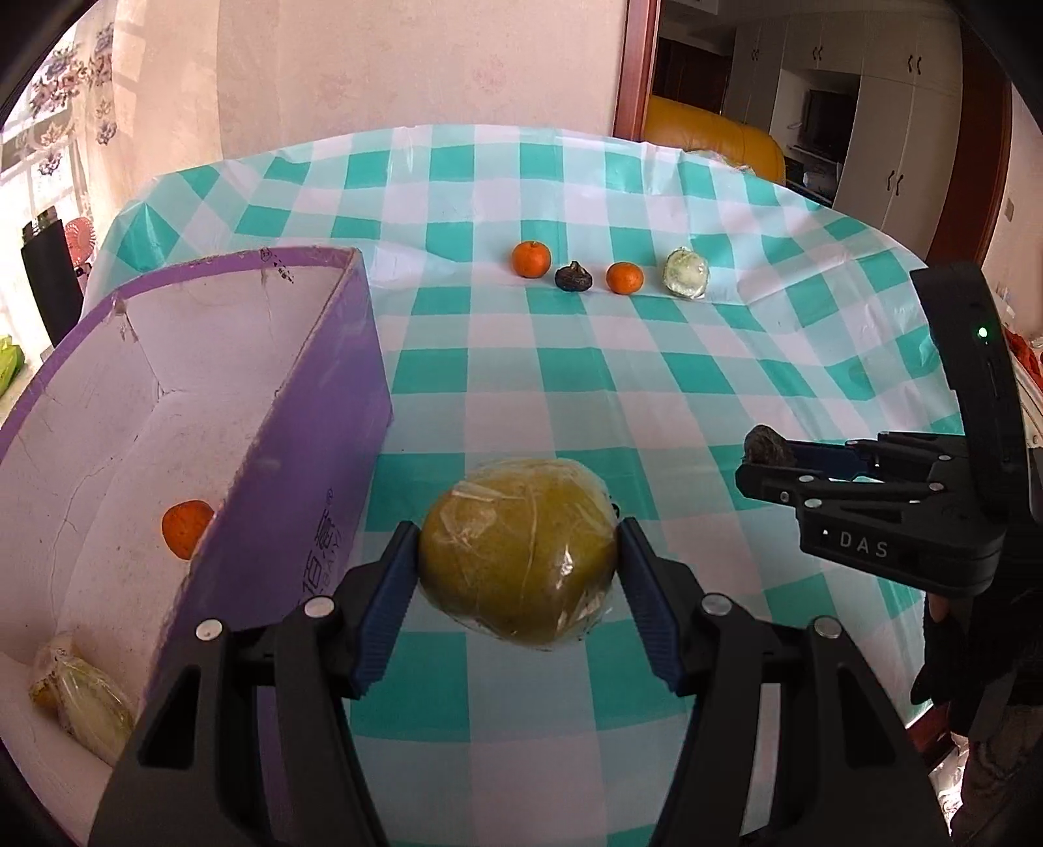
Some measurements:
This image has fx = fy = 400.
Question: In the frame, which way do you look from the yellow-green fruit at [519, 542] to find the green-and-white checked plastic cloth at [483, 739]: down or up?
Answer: Down.

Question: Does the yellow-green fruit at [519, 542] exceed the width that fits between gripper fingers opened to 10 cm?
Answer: No.

